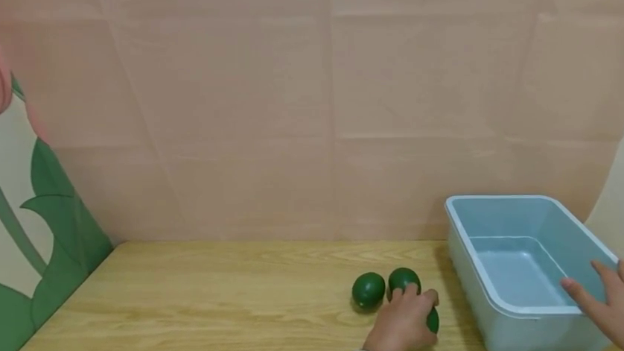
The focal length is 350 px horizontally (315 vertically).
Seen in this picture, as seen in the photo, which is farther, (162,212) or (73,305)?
(162,212)

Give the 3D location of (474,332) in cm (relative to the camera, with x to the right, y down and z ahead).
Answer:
(26.0, 28.0, 54.6)

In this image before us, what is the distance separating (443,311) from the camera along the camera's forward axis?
586 millimetres

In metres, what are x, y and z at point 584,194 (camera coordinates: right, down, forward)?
(0.581, 0.045, 0.697)

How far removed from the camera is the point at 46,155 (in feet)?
2.162

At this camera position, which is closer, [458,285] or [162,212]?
[458,285]

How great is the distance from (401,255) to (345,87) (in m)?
0.404

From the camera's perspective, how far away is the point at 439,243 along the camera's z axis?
30.13 inches

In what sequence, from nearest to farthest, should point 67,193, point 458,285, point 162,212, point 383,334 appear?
point 383,334 < point 458,285 < point 67,193 < point 162,212

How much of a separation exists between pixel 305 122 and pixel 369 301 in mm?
356

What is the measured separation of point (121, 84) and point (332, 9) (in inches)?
14.62

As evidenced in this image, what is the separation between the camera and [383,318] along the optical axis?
45.4 cm

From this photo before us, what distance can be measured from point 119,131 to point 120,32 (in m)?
0.194

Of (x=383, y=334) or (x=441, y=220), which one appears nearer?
(x=383, y=334)

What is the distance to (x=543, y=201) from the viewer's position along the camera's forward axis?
2.025 feet

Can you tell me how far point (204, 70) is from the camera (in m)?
0.583

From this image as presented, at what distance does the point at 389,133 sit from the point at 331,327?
37.8cm

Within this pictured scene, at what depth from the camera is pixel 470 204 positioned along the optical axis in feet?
2.121

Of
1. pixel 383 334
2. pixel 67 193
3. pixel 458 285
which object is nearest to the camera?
pixel 383 334

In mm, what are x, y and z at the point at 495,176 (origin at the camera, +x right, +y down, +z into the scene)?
(367, 3, 671)

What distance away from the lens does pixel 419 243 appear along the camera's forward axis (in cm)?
76.7

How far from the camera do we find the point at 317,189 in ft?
2.316

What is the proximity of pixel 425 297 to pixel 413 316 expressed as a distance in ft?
0.151
